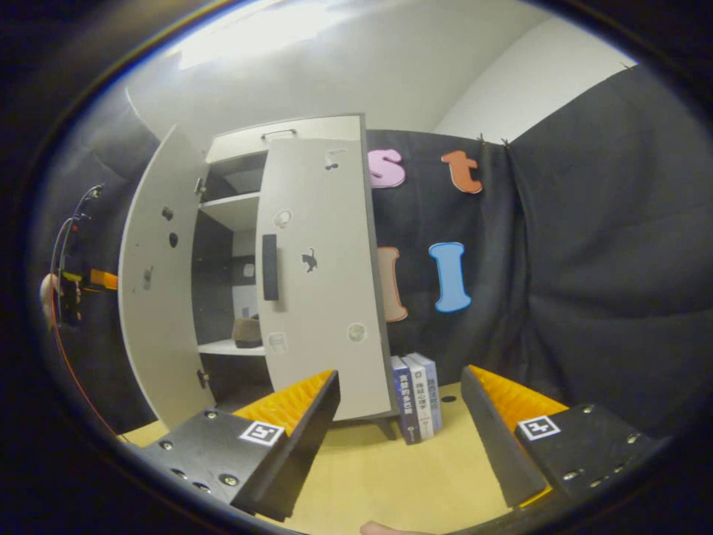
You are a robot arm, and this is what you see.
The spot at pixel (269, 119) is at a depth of 1668 mm.
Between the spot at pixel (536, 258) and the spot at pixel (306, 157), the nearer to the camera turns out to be the spot at pixel (306, 157).
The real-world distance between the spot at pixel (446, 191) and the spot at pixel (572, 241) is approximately 618 mm.
